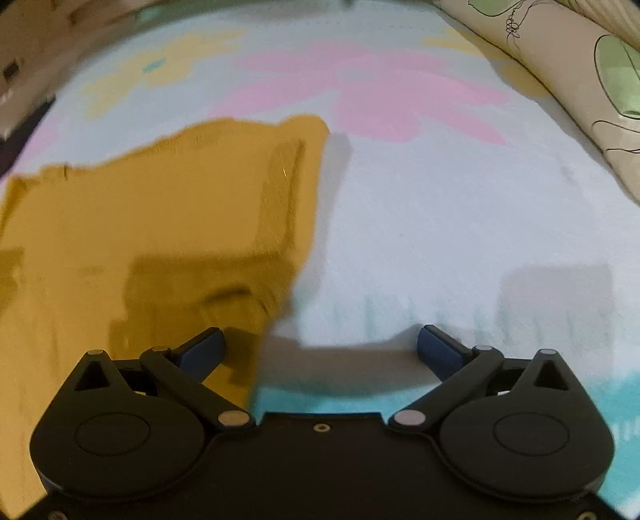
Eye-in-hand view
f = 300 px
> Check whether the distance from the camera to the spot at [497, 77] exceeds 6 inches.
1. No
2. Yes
2
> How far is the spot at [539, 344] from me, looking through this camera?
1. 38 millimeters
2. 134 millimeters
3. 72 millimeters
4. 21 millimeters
2
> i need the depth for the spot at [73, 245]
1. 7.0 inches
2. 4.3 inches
1
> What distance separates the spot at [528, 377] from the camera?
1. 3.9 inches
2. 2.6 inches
2
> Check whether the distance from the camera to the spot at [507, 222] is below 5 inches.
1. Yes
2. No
2
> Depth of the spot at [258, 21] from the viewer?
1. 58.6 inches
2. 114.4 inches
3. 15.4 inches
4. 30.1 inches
3
